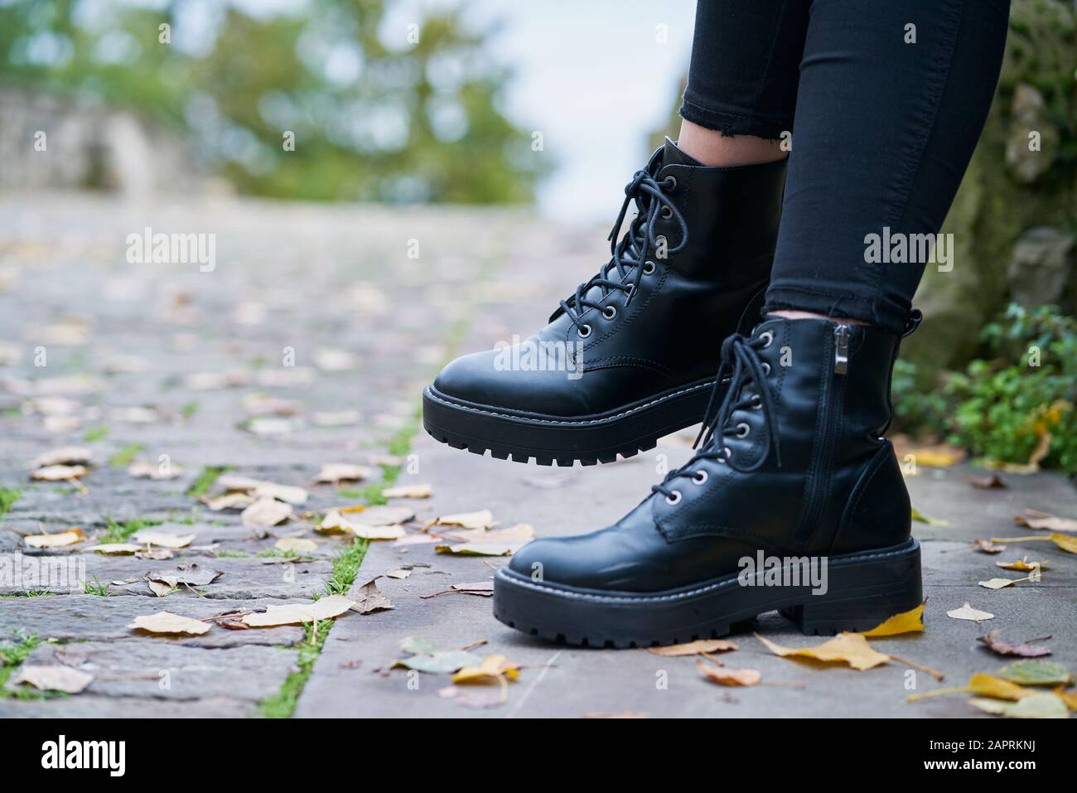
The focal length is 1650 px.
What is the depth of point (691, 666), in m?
1.052
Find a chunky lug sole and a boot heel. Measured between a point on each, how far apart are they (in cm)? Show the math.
Chunky lug sole: at (713, 602), depth ~ 108.5 cm
Boot heel: at (862, 592), depth ~ 110.9 cm
Gap in the image plane ~ 10.2 cm
Depth gap = 110.9 - 108.5 = 2.4 cm
Distance = sqrt(gap in the image plane**2 + depth gap**2) = sqrt(10.2**2 + 2.4**2) = 10.5 cm
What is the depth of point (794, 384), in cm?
108.7
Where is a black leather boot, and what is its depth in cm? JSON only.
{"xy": [749, 510], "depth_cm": 108.8}
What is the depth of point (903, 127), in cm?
106.4
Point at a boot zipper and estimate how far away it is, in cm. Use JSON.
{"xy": [824, 437], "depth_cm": 109.2}
